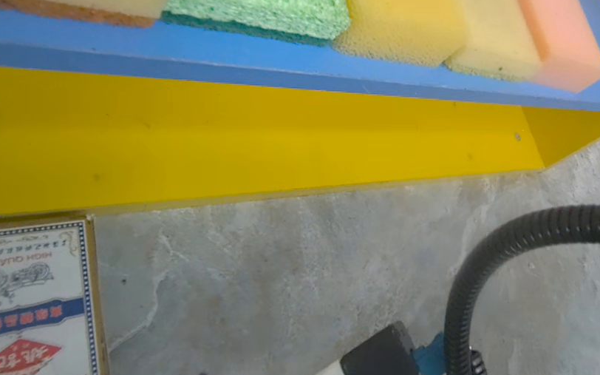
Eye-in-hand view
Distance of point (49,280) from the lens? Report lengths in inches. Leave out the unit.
10.6
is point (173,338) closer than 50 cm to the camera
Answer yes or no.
Yes
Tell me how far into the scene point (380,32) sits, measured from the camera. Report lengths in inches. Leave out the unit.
8.4
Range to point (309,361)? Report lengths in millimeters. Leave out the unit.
325
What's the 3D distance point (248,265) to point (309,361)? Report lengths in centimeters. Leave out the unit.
6.5
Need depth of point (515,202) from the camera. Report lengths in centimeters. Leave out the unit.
46.7
